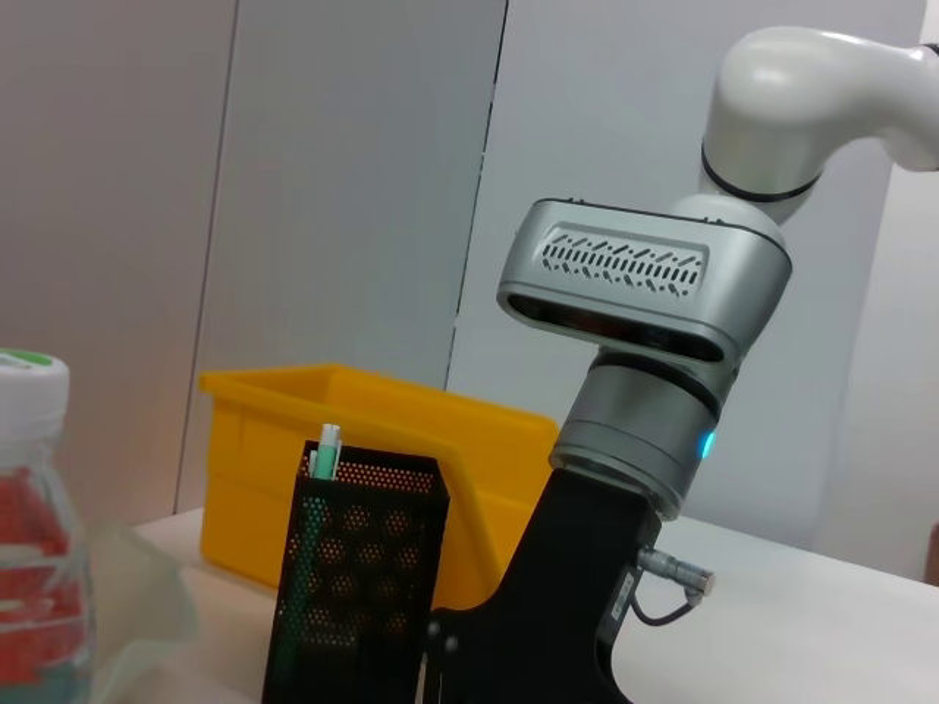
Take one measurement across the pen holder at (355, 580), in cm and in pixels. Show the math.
True size: about 7.0 cm
Opposite edges: (282, 570), (433, 593)
Apparent size = sqrt((433 - 282)^2 + (593 - 570)^2) = 153 px
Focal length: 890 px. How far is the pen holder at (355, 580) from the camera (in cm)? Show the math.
Depth = focal length * true size / apparent size = 890 * 7.0 / 153 = 40.7 cm
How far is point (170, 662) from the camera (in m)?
0.441
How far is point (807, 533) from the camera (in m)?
0.865
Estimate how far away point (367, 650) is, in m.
0.419
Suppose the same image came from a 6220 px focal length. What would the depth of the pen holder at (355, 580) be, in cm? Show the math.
Depth = focal length * true size / apparent size = 6220 * 7.0 / 153 = 284.6 cm
